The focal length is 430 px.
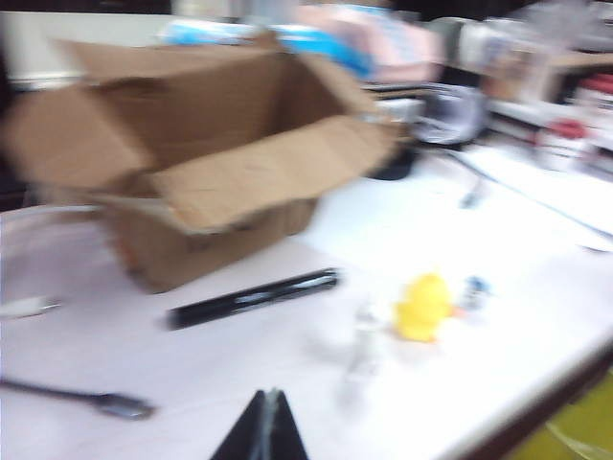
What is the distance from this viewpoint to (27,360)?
285 millimetres

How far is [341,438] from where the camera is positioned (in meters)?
0.254

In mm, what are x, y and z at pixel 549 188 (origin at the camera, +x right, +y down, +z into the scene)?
(324, -59, 604)

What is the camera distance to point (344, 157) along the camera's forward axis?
0.331 meters

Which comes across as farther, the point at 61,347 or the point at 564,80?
the point at 564,80

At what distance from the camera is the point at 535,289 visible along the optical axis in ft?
1.297

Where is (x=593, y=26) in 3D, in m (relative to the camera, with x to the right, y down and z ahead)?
(0.468, -0.344, 0.729)

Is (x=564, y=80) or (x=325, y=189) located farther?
(x=564, y=80)

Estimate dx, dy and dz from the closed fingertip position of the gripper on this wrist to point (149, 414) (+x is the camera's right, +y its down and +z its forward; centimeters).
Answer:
(-8.7, 7.0, 16.2)

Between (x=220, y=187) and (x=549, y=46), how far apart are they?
0.703m

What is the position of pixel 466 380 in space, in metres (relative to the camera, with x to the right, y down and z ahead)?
(0.104, 0.102, 0.298)

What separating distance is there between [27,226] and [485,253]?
0.450 m

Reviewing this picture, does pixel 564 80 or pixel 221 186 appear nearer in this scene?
pixel 221 186

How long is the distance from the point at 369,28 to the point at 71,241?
16.14 inches

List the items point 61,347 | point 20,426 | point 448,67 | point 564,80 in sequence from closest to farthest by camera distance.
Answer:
point 20,426
point 61,347
point 448,67
point 564,80

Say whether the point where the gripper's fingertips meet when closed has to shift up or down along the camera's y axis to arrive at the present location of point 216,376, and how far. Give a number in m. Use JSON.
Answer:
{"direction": "down", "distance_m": 0.057}

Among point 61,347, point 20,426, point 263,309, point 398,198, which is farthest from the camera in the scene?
point 398,198

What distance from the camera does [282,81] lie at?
0.420 metres

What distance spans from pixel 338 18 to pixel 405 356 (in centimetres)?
44.3

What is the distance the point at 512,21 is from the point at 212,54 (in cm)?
60.3

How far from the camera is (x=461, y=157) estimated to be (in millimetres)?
681

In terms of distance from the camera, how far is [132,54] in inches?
13.69

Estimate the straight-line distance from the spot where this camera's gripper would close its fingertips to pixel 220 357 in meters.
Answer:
0.217

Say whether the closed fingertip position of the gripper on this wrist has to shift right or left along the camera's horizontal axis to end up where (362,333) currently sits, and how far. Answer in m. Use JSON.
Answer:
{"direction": "right", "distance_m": 0.040}

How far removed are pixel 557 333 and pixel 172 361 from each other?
0.294 m

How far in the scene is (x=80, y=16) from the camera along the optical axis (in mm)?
550

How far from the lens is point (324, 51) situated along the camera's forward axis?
512 mm
